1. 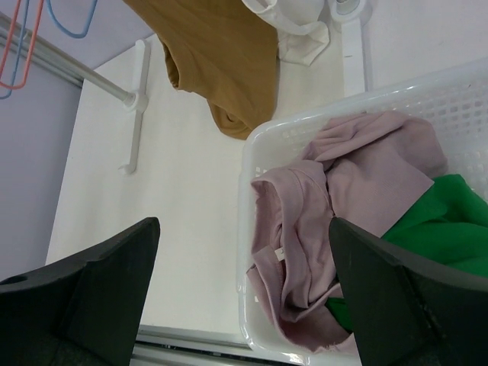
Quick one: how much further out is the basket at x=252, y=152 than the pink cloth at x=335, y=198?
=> about 2.8in
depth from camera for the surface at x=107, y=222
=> about 26.4in
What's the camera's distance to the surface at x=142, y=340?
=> about 20.9in
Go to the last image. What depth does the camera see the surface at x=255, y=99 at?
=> about 18.0in
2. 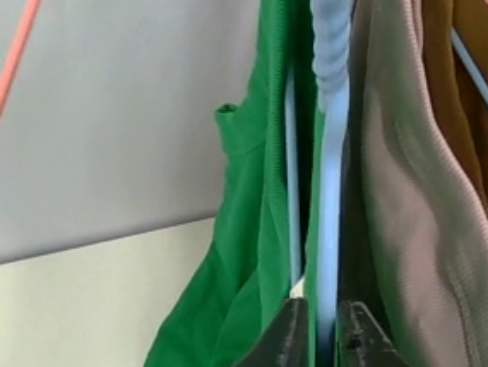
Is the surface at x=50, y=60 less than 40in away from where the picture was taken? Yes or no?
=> yes
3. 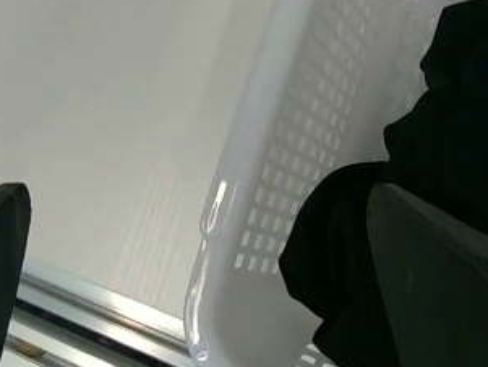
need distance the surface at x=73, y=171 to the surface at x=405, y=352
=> about 12.5in
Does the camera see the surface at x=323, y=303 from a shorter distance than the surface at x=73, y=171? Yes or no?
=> yes
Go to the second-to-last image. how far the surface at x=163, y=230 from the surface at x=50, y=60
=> about 8.7in
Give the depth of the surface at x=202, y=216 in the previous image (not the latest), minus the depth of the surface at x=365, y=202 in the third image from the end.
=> 13.0in
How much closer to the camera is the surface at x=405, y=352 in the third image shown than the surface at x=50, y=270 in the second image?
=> 17.5in
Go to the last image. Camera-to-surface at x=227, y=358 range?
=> about 10.7in
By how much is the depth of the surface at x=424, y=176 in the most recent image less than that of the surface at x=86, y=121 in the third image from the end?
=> 23.3in
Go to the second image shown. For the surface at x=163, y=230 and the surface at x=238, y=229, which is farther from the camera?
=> the surface at x=163, y=230
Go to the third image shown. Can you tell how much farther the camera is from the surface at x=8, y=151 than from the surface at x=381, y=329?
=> about 6.1in
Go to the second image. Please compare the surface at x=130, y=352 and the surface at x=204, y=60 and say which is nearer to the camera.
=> the surface at x=204, y=60
